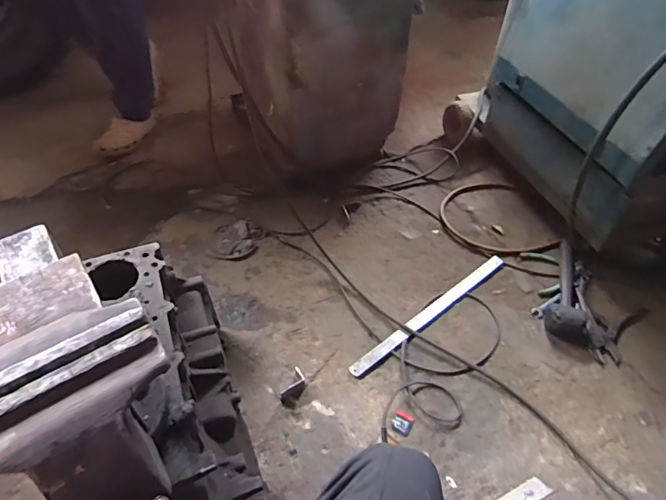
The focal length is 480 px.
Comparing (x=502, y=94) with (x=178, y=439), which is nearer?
(x=178, y=439)

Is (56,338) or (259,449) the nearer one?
(56,338)

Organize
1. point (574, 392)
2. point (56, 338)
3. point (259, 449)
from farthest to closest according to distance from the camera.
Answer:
point (574, 392)
point (259, 449)
point (56, 338)

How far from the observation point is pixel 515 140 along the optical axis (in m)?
1.421

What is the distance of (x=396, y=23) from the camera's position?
1.212 meters

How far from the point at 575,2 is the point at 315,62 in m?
0.658

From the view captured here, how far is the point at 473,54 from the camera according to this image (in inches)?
82.72

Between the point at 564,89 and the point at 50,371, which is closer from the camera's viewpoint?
the point at 50,371

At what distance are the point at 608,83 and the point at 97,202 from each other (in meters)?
1.417

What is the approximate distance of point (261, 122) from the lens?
1333 millimetres

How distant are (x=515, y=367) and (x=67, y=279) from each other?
0.925m

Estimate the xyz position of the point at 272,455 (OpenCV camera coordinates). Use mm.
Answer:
(-121, 408, 948)

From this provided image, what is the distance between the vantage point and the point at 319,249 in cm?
128.9

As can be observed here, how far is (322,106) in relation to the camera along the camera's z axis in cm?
128.1

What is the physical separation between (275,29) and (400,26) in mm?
326

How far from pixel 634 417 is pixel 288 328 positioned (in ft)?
2.554

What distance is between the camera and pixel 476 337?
3.728ft

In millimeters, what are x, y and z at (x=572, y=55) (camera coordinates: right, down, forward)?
(584, -473, 1160)

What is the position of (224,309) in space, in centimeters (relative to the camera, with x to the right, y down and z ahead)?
(-27.0, 14.8, 118.9)

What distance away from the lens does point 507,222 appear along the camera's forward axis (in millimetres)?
1396

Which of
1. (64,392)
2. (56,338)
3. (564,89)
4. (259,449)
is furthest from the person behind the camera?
(564,89)

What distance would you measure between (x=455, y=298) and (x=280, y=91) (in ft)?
2.346

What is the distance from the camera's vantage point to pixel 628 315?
1.172 m
